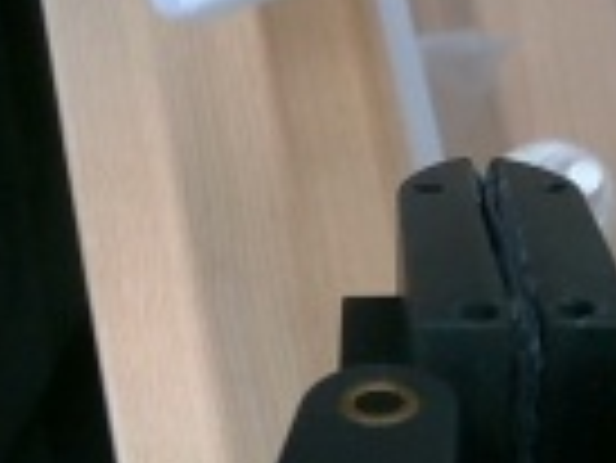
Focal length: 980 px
(1) what depth is the spot at pixel 330,325 at
Solution: ~26.5 centimeters
(2) Distance, the spot at pixel 285,253 to the spot at pixel 330,325?
Solution: ~2.3 centimeters
(3) Is it the case that the spot at pixel 74,384 lies farther from the camera than the spot at pixel 285,253? (Y/N)
Solution: Y
(4) depth of the spot at pixel 105,177
Solution: ~27.1 centimeters
(5) Which is the more faraway one, the spot at pixel 110,339 or the spot at pixel 51,289?
Solution: The spot at pixel 51,289
(6) Tell me how far it is between the spot at pixel 105,177 and the spot at pixel 308,316.
Solution: ~6.7 centimeters
(7) Estimate depth: the spot at pixel 308,316.
Solution: ~26.5 centimeters
